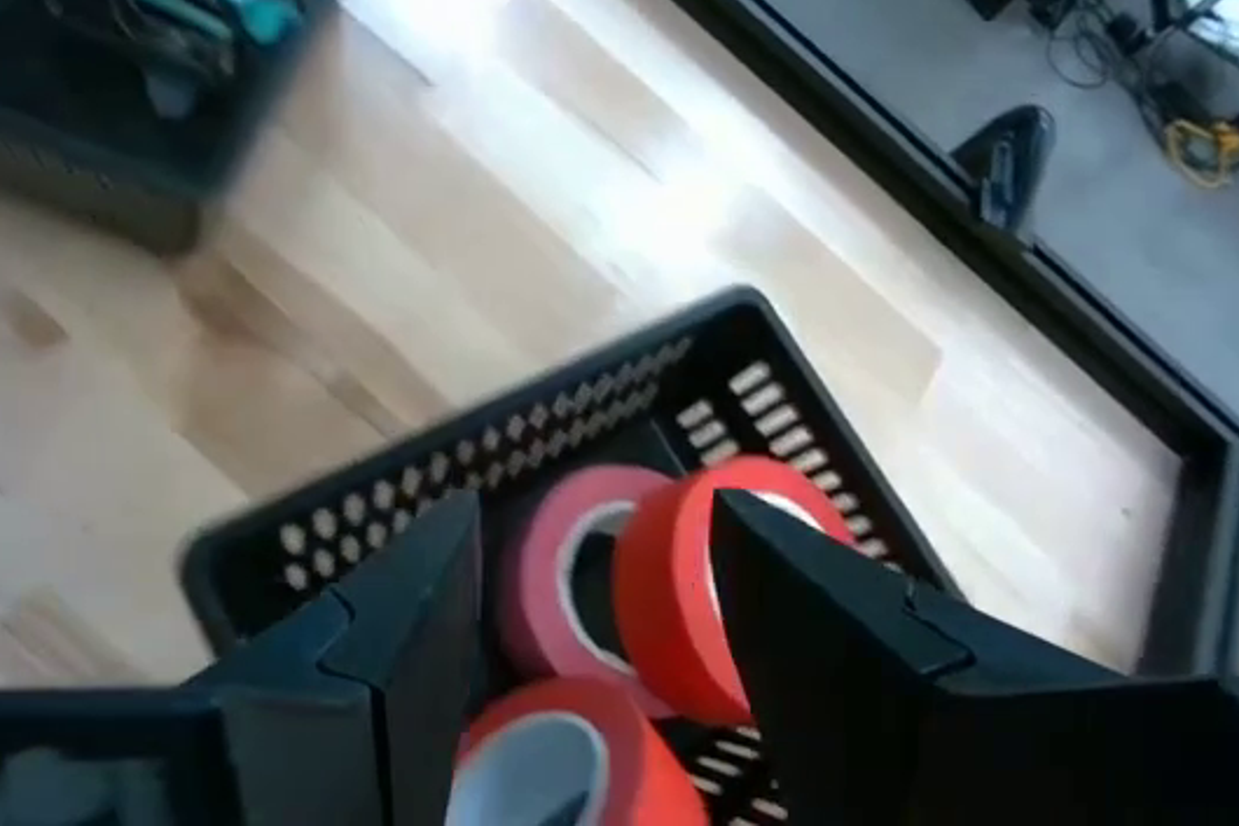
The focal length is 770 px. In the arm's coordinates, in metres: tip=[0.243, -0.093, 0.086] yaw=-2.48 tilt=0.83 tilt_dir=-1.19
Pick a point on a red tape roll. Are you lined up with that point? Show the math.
Red tape roll: at (667, 604)
Where the gripper would land if it went straight down: (469, 632)
Offset right in the picture ≈ 0.034 m
Offset up in the picture ≈ 0.000 m
Picture right, in the arm's axes = (cos(yaw), sin(yaw)) = (cos(-2.48), sin(-2.48)) = (-0.789, -0.614)
Picture up, in the arm's axes = (-sin(yaw), cos(yaw)) = (0.614, -0.789)
Move = offset right × picture right + offset up × picture up = 0.034 × (-0.789, -0.614) + 0.000 × (0.614, -0.789) = (-0.027, -0.021) m
Target = tip + move = (0.243, -0.093) + (-0.027, -0.021) = (0.216, -0.114) m
Length of the move = √((-0.027)² + (-0.021)²) = 0.034 m
Lined up (within 0.02 m)? 0.034 ≥ 0.02, so no
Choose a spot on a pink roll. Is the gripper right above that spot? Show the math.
Pink roll: at (587, 506)
Where the gripper would land if it went straight down: (469, 632)
Offset right in the picture ≈ 0.024 m
Offset up in the picture ≈ 0.028 m
Picture right, in the arm's axes = (cos(yaw), sin(yaw)) = (cos(-2.48), sin(-2.48)) = (-0.789, -0.614)
Picture up, in the arm's axes = (-sin(yaw), cos(yaw)) = (0.614, -0.789)
Move = offset right × picture right + offset up × picture up = 0.024 × (-0.789, -0.614) + 0.028 × (0.614, -0.789) = (-0.002, -0.037) m
Target = tip + move = (0.243, -0.093) + (-0.002, -0.037) = (0.241, -0.130) m
Length of the move = √((-0.002)² + (-0.037)²) = 0.037 m
Lined up (within 0.02 m)? 0.037 ≥ 0.02, so no
